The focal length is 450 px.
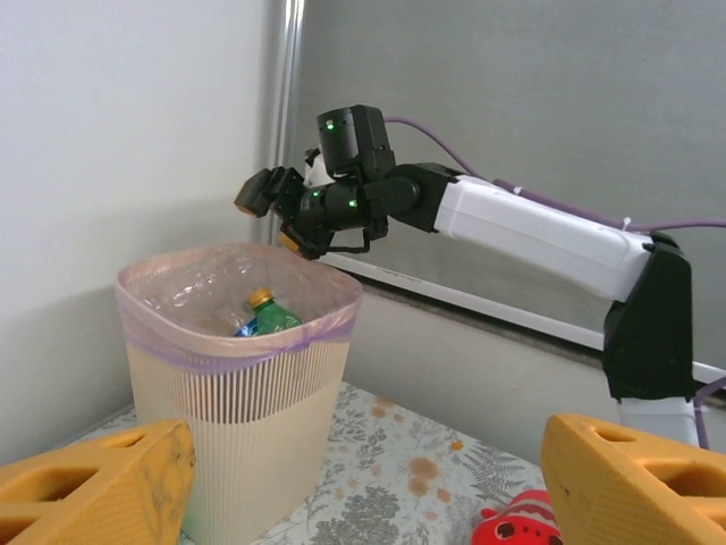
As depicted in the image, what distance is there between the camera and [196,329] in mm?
409

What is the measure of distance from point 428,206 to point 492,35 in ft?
1.528

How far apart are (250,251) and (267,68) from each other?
1.364 ft

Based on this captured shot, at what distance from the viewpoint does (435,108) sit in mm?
786

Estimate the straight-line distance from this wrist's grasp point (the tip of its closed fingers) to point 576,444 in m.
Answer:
0.040

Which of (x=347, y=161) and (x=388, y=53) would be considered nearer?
(x=347, y=161)

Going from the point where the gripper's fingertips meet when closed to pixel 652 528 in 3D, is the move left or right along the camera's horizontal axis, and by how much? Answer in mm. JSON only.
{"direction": "right", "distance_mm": 38}

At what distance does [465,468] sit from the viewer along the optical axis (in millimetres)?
708

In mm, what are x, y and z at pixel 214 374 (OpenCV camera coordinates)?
(-136, 96, 422)

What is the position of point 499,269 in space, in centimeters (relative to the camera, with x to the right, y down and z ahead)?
(25.6, -0.6, 80.6)

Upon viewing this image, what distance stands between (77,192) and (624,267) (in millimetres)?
657

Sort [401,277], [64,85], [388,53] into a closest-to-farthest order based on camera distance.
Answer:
1. [64,85]
2. [388,53]
3. [401,277]

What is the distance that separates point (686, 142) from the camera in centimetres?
63.4

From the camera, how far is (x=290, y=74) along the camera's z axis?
0.860 metres

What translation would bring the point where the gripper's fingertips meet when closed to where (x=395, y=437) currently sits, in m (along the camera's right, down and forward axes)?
(0.061, 0.244, 0.661)

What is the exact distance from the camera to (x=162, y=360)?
0.439 m

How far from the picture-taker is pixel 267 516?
545mm

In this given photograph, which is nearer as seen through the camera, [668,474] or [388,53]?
[668,474]

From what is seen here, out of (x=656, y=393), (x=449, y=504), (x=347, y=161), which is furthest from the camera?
(x=449, y=504)

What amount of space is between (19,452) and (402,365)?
2.219 ft

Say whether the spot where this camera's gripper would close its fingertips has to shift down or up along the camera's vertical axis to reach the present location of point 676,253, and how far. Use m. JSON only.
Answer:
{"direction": "up", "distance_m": 0.049}

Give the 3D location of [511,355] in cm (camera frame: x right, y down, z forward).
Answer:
(29.3, 15.9, 85.4)

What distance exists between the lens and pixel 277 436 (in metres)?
0.492

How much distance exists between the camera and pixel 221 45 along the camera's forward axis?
0.754 meters

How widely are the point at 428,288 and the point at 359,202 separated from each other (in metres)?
0.452

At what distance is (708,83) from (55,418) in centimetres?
105.5

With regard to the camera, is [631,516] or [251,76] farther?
[251,76]
